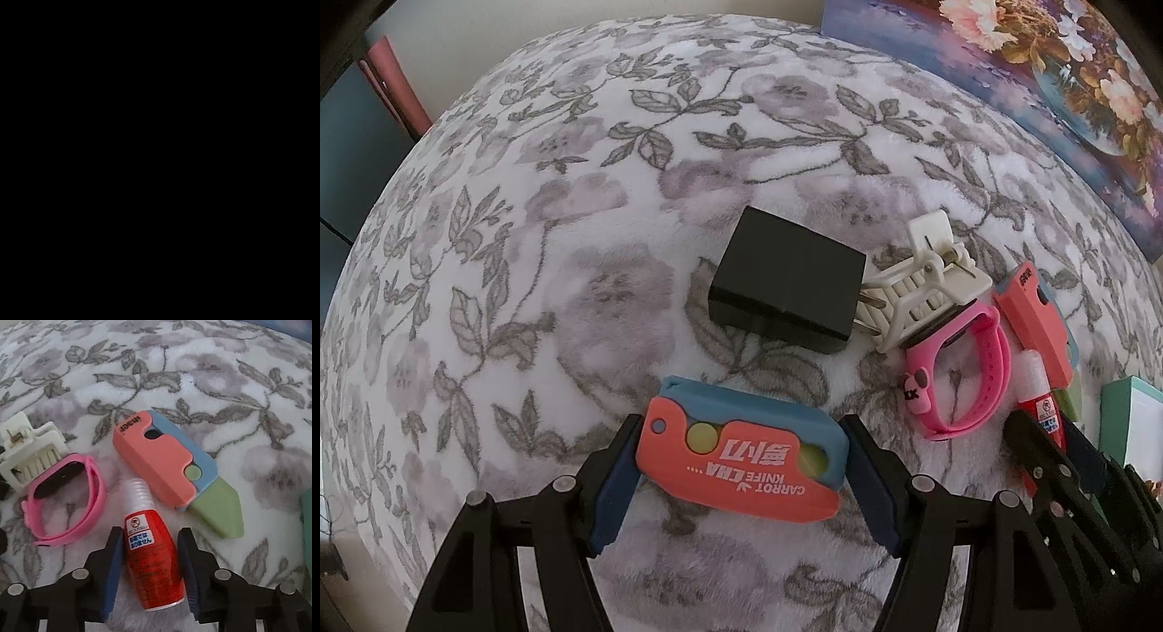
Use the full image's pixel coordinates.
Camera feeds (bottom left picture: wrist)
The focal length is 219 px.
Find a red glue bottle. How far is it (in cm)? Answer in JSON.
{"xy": [152, 561], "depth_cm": 10.3}
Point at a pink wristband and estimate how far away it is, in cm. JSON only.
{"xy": [67, 502], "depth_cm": 14.4}
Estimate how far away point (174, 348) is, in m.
0.22
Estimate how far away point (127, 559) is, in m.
0.11
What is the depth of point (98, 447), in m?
0.16
